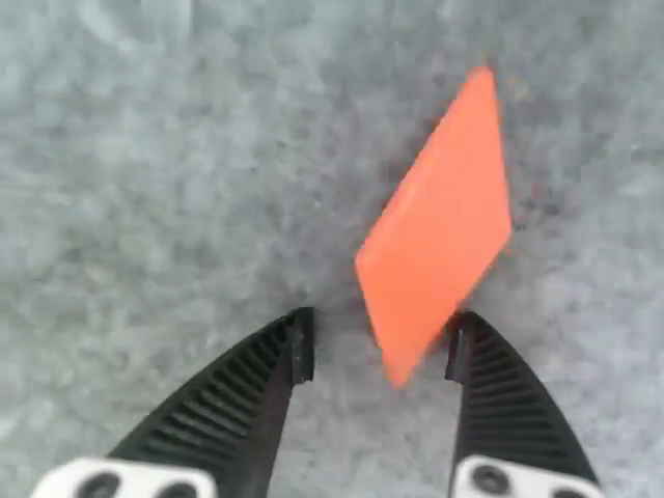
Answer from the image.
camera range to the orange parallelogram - 10.6 cm
